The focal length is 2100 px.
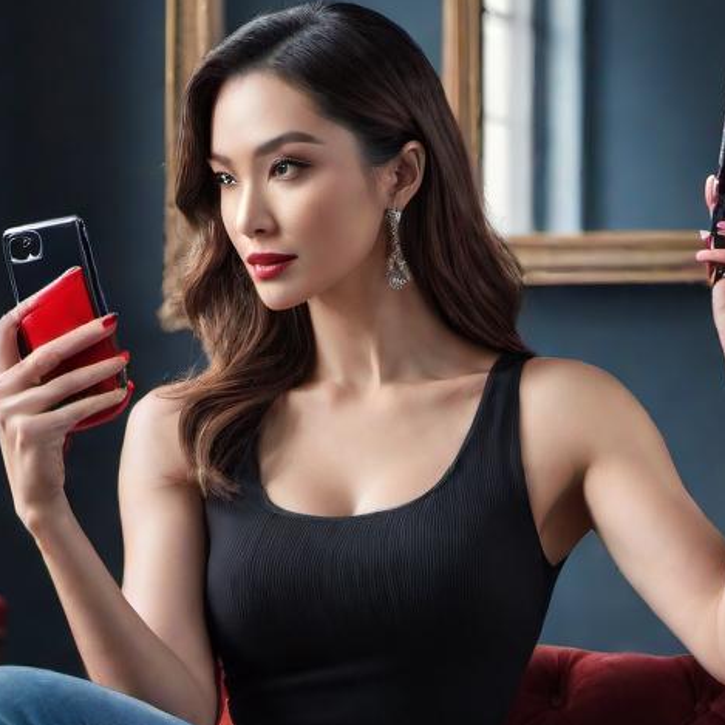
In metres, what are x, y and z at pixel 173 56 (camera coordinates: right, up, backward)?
(-0.51, 0.83, -5.71)

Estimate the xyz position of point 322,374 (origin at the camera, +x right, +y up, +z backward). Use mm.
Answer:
(-43, -13, -2254)

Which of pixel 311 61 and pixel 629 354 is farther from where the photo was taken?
pixel 629 354

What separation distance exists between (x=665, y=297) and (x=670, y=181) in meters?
0.30

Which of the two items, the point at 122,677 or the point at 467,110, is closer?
the point at 122,677

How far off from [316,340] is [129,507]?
28 cm

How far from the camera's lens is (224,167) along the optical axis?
211 centimetres

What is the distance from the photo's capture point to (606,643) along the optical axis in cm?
528

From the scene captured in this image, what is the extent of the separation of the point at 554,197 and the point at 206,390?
3145 millimetres

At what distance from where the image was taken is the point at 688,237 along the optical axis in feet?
16.7

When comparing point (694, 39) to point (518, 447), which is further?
point (694, 39)

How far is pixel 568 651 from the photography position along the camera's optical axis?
2201mm

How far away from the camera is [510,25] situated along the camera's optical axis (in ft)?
17.5

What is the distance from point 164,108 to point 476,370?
147 inches

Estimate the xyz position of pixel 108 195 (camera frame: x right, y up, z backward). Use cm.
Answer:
(-71, 47, -590)

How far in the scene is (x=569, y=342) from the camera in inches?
211

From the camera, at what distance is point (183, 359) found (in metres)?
5.63

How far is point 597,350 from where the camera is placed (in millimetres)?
5338

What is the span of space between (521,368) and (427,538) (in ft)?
0.79

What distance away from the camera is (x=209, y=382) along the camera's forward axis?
2233 millimetres

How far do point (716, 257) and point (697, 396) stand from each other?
3541 mm
